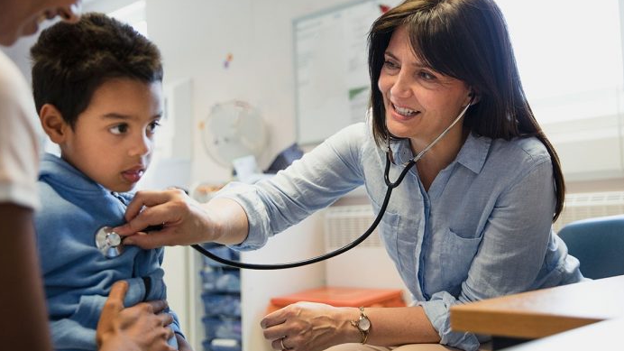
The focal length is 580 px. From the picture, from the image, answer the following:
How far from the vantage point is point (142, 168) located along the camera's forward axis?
105 centimetres

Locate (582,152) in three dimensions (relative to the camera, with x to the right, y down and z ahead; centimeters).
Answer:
(107, -9, 229)

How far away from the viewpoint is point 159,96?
3.51ft

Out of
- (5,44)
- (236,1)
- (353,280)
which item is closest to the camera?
(5,44)

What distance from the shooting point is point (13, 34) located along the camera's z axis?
62 cm

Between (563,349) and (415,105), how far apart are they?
0.81 m

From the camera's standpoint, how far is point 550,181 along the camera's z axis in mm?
1204

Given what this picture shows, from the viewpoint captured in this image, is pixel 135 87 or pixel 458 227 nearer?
pixel 135 87

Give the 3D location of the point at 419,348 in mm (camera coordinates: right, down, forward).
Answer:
(215, 345, 1157)

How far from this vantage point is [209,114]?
144 inches

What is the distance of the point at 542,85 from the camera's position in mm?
2556

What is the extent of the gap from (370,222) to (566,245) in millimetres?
1404

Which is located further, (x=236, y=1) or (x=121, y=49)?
(x=236, y=1)

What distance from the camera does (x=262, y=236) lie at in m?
1.38

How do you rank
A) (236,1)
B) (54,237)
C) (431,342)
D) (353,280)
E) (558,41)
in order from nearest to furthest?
(54,237) → (431,342) → (558,41) → (353,280) → (236,1)

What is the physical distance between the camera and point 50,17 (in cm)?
71

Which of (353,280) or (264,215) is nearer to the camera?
(264,215)

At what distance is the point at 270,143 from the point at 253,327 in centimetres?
123

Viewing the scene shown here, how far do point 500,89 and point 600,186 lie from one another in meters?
1.32

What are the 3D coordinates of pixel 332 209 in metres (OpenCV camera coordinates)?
(0.11, 0.18, 3.06)

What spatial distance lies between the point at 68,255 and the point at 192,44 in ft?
10.9

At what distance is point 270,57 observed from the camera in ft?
11.7

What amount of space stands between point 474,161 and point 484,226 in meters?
0.14
